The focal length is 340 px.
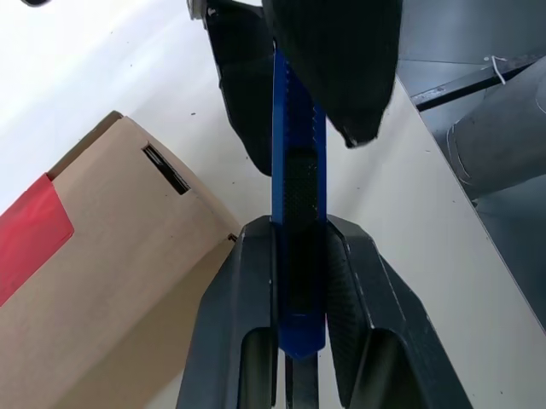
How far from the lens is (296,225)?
8.6 centimetres

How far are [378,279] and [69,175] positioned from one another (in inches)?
5.88

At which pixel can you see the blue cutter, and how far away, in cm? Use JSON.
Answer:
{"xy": [293, 182], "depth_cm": 8.8}

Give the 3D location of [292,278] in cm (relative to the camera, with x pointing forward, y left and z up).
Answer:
(8.4, -0.5, -1.8)

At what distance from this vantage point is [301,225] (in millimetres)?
86

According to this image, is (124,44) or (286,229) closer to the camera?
(286,229)

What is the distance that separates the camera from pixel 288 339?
84 mm

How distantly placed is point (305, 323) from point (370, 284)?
0.026 meters

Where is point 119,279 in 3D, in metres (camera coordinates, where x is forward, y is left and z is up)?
(0.125, 0.057, -0.028)

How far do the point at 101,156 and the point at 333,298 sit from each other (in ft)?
0.411

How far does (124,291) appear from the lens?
0.403ft

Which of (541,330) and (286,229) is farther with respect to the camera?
(541,330)

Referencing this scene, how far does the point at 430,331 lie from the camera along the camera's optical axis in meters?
0.060

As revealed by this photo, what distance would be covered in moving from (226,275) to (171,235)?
61mm

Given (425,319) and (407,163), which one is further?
(407,163)

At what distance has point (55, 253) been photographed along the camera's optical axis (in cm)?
14.0

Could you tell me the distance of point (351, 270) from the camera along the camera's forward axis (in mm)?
67

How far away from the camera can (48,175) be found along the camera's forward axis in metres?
0.163
